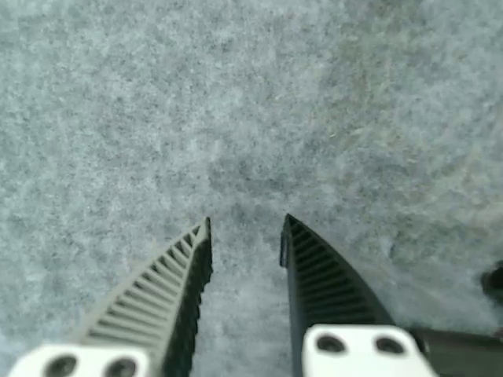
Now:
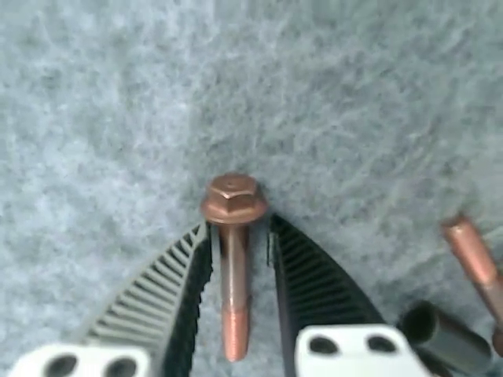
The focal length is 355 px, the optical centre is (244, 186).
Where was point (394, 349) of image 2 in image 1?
on the gripper
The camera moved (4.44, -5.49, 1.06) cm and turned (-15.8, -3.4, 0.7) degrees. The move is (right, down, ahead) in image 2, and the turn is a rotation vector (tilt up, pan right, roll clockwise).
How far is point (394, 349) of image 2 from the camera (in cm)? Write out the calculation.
Same point in image 1: it moves with the camera, so can't triangulate
Depth by eye ≈ 7.4 cm
